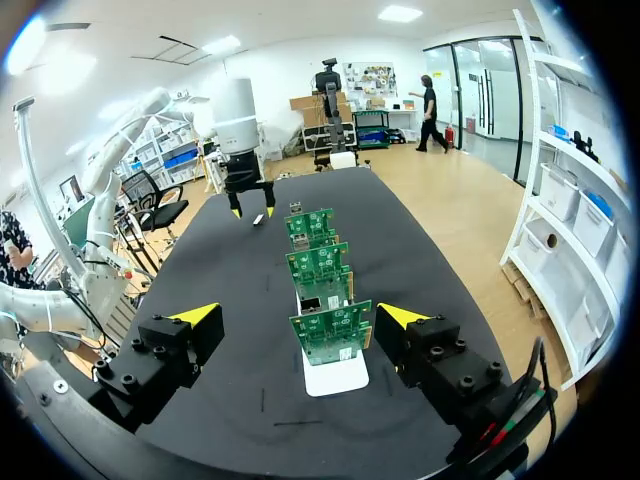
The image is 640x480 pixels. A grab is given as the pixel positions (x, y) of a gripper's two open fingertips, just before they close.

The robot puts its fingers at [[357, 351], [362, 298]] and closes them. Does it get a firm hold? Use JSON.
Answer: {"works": true}

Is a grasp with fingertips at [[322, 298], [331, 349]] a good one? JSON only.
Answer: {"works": true}

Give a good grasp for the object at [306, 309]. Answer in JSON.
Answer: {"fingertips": [[282, 334], [379, 311]]}

